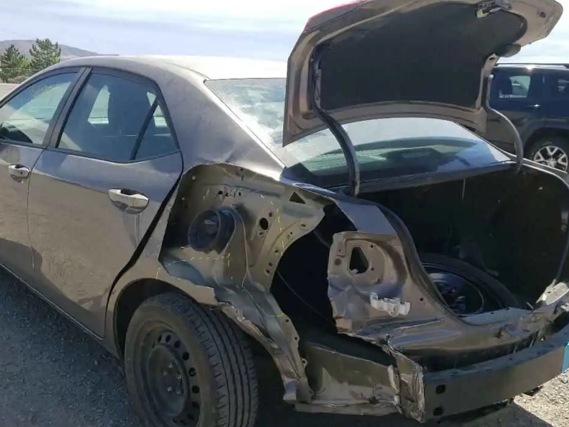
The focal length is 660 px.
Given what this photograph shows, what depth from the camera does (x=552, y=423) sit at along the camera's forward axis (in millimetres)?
3389

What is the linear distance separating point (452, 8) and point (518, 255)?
148cm

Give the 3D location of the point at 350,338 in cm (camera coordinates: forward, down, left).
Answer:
(253, 48, -26)

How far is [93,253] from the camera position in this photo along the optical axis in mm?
3216

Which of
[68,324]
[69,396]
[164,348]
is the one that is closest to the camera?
[164,348]

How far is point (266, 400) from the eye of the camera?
3.46 m

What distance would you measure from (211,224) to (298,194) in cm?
41

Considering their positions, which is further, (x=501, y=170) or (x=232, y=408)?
(x=501, y=170)

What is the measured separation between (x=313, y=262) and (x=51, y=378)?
5.68 ft

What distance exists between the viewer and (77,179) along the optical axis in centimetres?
332

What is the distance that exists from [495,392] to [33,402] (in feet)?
7.52

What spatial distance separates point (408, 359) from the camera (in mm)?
2284

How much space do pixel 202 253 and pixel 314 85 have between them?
32.2 inches

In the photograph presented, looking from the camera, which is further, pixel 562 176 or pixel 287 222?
pixel 562 176

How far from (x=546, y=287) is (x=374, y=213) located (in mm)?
1454

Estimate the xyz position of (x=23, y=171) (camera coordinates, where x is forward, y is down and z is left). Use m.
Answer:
(3.77, -0.24, 1.50)

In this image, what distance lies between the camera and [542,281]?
338 centimetres

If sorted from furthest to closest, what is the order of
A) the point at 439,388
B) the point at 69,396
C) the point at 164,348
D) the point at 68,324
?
the point at 68,324, the point at 69,396, the point at 164,348, the point at 439,388

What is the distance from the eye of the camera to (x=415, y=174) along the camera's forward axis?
2939mm

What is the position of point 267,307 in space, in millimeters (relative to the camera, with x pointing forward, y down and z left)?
(2519, 363, 64)

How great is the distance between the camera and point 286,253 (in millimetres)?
2773

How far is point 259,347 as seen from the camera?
2743 mm
